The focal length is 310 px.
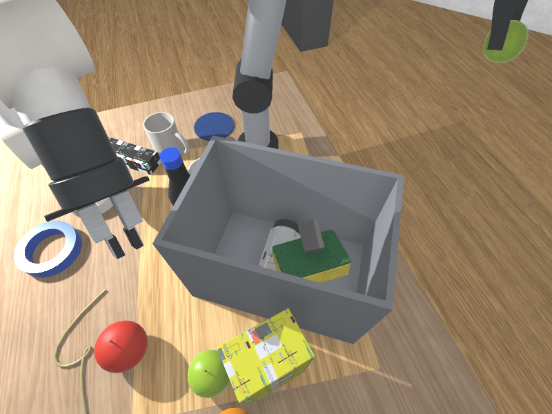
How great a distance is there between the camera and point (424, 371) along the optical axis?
512 mm

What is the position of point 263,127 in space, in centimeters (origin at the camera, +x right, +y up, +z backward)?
(-2.6, 17.4, -68.3)

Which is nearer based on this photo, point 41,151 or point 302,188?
point 41,151

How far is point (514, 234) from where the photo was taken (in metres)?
1.32

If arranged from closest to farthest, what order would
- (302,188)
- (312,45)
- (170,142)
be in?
(302,188)
(170,142)
(312,45)

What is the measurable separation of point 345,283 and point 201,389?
0.30 meters

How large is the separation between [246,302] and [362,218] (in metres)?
0.25

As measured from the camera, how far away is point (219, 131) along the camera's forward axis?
81.2 centimetres

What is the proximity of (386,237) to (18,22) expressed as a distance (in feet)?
1.52

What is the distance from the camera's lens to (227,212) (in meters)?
0.64

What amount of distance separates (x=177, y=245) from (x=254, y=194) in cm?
22.8

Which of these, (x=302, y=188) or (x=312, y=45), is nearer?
(x=302, y=188)

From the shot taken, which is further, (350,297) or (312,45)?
(312,45)

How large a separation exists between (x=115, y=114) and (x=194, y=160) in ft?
1.02

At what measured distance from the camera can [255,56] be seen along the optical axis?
1.775ft

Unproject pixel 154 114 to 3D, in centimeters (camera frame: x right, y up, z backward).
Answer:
(-27.9, 21.3, -71.7)

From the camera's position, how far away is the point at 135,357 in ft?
1.58

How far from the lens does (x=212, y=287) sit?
1.610ft

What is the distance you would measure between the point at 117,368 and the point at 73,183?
0.31 meters

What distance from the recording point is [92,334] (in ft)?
1.80

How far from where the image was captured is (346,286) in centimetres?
58.8

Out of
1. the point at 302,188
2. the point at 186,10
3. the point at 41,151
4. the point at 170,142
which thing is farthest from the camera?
the point at 186,10

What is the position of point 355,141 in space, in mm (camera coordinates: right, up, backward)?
(411, 343, -1624)
